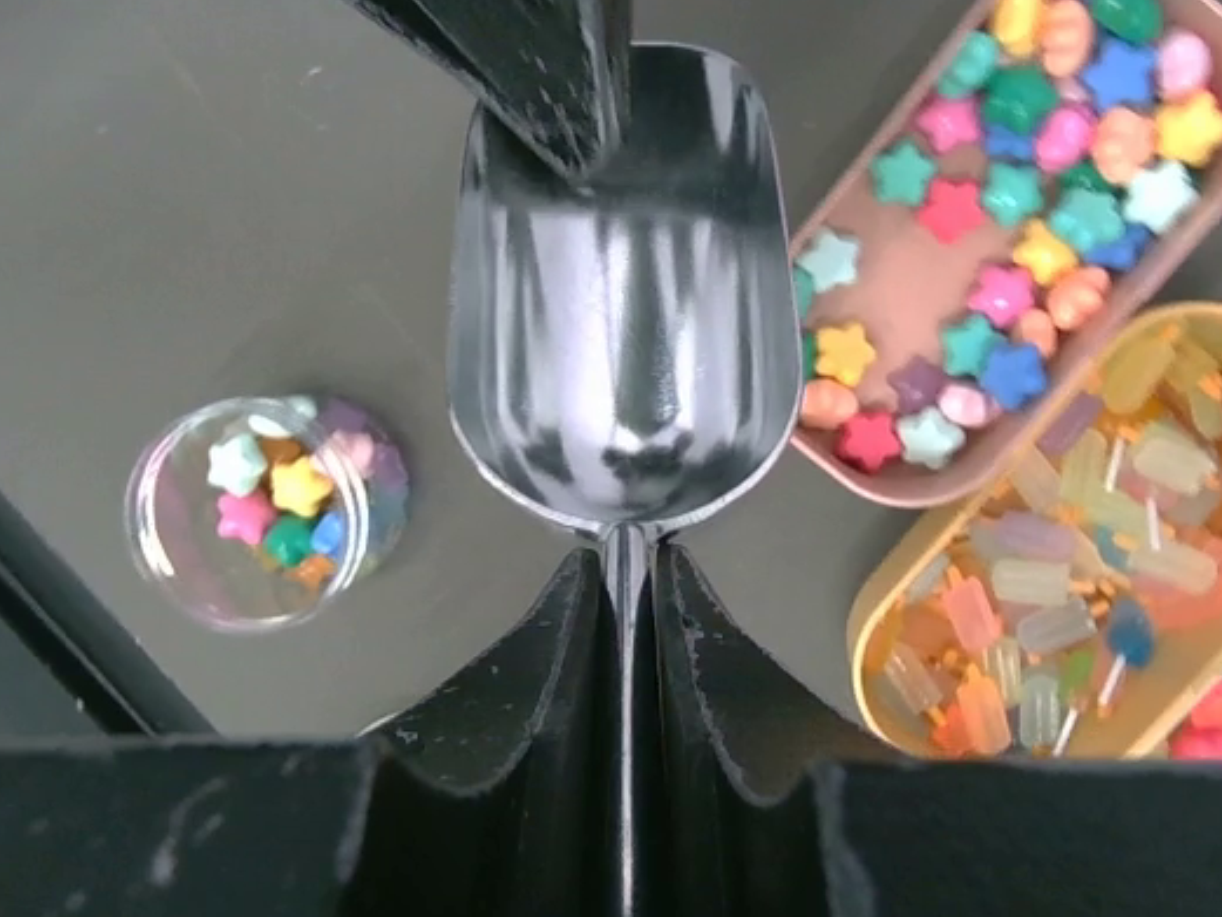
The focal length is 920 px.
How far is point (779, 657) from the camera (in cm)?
37.0
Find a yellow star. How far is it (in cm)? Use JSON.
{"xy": [1197, 127], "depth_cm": 29.5}
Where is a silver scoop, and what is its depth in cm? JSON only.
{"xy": [622, 313], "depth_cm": 16.0}
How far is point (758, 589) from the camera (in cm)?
36.7
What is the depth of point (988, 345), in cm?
32.6
